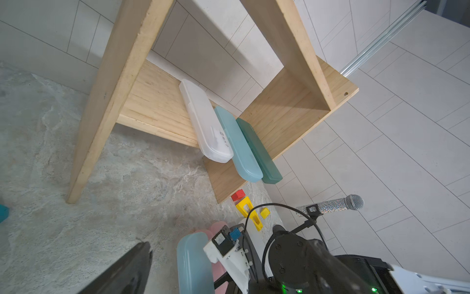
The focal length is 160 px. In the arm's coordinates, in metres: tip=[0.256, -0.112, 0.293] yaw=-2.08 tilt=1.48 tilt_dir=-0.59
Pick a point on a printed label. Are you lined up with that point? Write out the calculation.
Printed label: at (220, 138)
Spot straight below the gripper: below the picture
Offset right in the picture ~ 0.024 m
Offset up in the picture ~ 0.221 m
Picture right, in the arm's axes = (cos(yaw), sin(yaw)) = (cos(-2.08), sin(-2.08)) = (-0.487, -0.873)
Picture up, in the arm's axes = (-sin(yaw), cos(yaw)) = (0.873, -0.487)
Move = offset right * picture right + offset up * picture up = 0.024 * (-0.487, -0.873) + 0.221 * (0.873, -0.487) = (0.181, -0.129) m
Goal = tip + move = (0.256, -0.112) + (0.181, -0.129) = (0.437, -0.241) m
Length of the move = sqrt(0.181**2 + (-0.129)**2) = 0.222 m
Lined up (within 0.02 m)? 0.222 >= 0.02, so no
